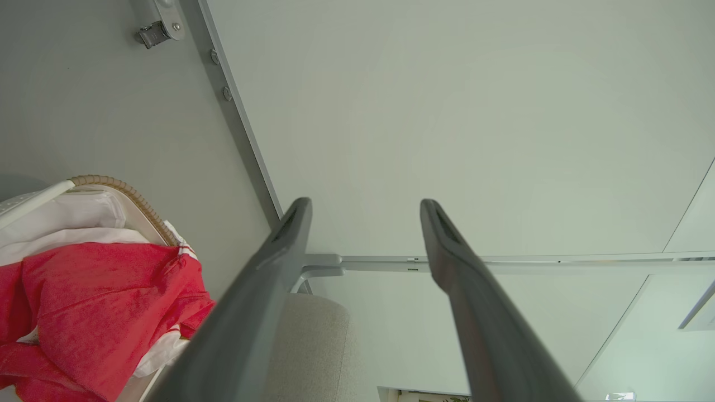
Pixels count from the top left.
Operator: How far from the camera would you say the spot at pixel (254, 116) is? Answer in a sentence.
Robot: The camera depth at the spot at pixel (254, 116) is 70.3 cm.
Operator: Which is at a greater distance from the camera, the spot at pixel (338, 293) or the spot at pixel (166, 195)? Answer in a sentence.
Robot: Of the two, the spot at pixel (338, 293) and the spot at pixel (166, 195), the farther is the spot at pixel (338, 293).
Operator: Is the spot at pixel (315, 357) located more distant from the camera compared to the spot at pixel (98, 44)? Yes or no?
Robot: yes
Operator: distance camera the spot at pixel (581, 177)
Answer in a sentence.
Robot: The z-distance from the camera to the spot at pixel (581, 177) is 66.7 cm.
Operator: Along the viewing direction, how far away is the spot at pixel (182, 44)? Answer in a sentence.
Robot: In this image, the depth of the spot at pixel (182, 44) is roughly 59.9 cm.
